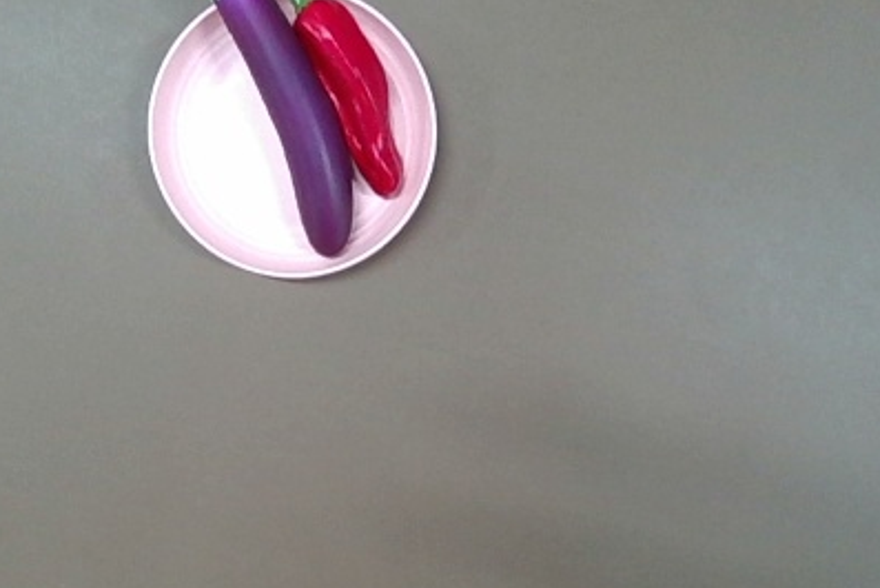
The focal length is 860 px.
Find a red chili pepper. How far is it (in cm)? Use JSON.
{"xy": [349, 67], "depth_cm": 56.5}
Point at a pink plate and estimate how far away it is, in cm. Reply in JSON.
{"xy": [216, 151], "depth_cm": 60.9}
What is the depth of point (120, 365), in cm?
63.8
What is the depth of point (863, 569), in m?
0.663
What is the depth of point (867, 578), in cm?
66.5
